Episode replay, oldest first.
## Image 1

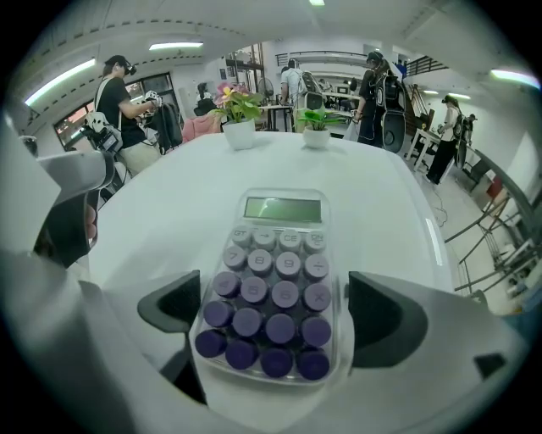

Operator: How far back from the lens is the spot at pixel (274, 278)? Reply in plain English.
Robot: 9.3 centimetres or so.
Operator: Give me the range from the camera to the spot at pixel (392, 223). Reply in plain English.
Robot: Roughly 12.9 centimetres.
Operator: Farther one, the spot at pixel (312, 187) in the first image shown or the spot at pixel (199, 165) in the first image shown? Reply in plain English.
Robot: The more distant is the spot at pixel (199, 165) in the first image shown.
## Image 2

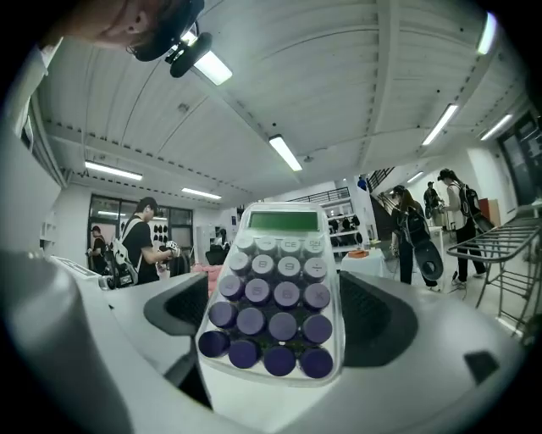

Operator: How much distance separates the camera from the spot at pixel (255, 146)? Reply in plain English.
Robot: 235.9 centimetres or so.
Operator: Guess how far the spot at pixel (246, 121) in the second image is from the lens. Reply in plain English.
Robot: Depth: 146.8 centimetres.
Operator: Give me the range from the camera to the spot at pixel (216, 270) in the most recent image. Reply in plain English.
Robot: About 177.3 centimetres.
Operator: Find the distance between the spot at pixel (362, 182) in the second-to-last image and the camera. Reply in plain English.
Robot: Depth: 18.6 centimetres.
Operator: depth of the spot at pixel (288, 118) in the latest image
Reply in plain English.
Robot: Roughly 176.6 centimetres.
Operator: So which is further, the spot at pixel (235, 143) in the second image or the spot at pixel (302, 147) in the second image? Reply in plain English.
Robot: The spot at pixel (302, 147) in the second image is the more distant one.
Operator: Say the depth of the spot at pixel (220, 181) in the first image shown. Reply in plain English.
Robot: About 21.1 centimetres.
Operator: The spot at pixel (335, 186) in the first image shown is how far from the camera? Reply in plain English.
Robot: I'd estimate 18.1 centimetres.
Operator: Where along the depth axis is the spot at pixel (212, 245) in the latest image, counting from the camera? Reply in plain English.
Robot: Somewhere near 306.1 centimetres.
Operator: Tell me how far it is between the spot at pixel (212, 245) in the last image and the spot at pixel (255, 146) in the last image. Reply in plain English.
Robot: roughly 256.7 centimetres
